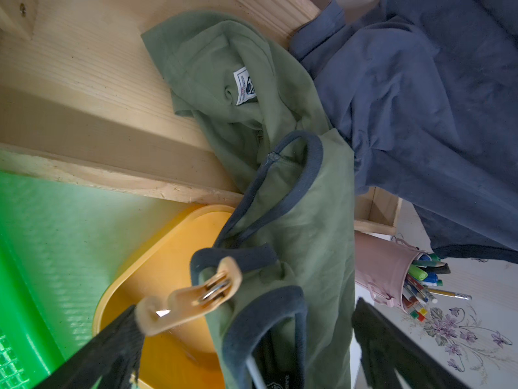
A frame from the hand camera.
<question>how much to move the arm left or right and up or down so it lines up with the green basket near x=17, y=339
(Unit: centimetres) Leave out the unit. Use signs: + is right and down.</question>
<answer>(-13.3, 3.8)</answer>
<question>What would it take, sideways and vertically, for the arm to point at the yellow tray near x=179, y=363, in centimetres? Leave out the unit. Use signs: + is right and down.</question>
<answer>(-8.4, 20.0)</answer>
<question>Along the approach axis, how far is the yellow tray ahead of the jaws, in centimetres? Leave out the unit.</question>
<answer>8.3</answer>
